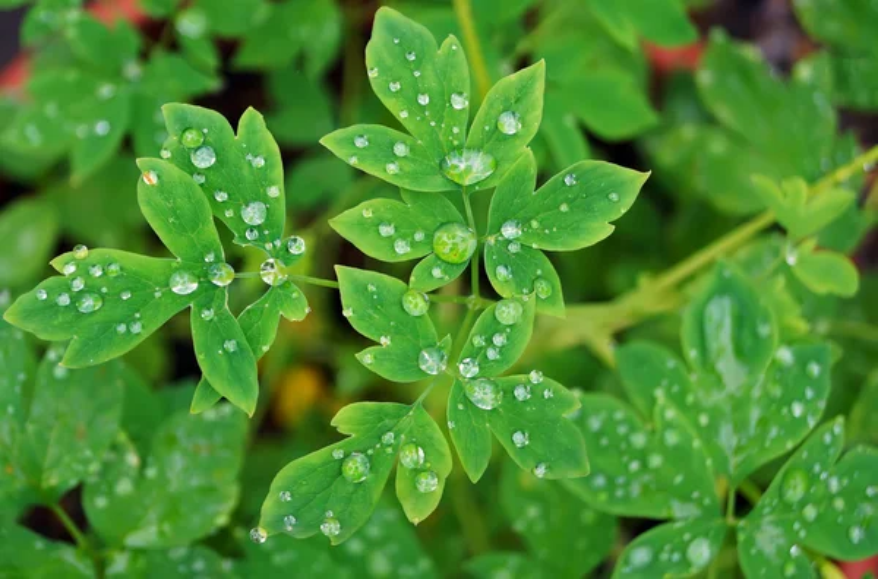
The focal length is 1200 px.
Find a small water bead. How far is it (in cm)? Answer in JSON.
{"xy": [468, 165], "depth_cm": 12.8}
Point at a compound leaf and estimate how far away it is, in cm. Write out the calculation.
Position in the image: (360, 472)
Edges: (255, 530), (441, 432)
Size in the image = sqrt((441 - 255)**2 + (530 - 432)**2) = 210 px
Real size ~ 2.2 cm
Depth = focal length * real size / size in the image = 1200 * 2.2 / 210 = 12.6 cm
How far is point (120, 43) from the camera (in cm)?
17.4
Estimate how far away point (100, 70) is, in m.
0.178
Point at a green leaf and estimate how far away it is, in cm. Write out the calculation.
Position in the image: (733, 376)
Edges: (684, 338), (807, 432)
Size in the image = sqrt((807 - 684)**2 + (432 - 338)**2) = 155 px
Real size ~ 1.9 cm
Depth = focal length * real size / size in the image = 1200 * 1.9 / 155 = 14.7 cm
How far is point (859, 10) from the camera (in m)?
0.193
